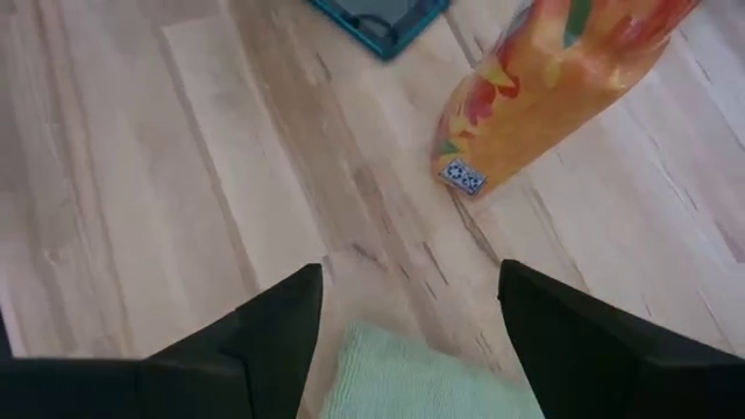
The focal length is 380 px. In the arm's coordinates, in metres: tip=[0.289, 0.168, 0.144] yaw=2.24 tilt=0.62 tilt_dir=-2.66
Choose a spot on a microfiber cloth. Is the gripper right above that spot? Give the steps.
Microfiber cloth: pixel (419, 378)
Where the gripper would land: (361, 294)
Gap right in the picture ≈ 0.035 m
Gap up in the picture ≈ -0.052 m
Picture right, in the arm's axes = (cos(yaw), sin(yaw)) = (cos(2.24), sin(2.24)) = (-0.620, 0.784)
Picture up, in the arm's axes = (-sin(yaw), cos(yaw)) = (-0.784, -0.620)
Move = gap right * picture right + gap up * picture up = 0.035 * (-0.620, 0.784) + (-0.052) * (-0.784, -0.620) = (0.019, 0.060) m
Target = tip + move = (0.289, 0.168) + (0.019, 0.060) = (0.308, 0.228) m
Length of the move = sqrt(0.019^2 + 0.060^2) = 0.063 m
Lined up (within 0.02 m)? 0.063 >= 0.02, so no
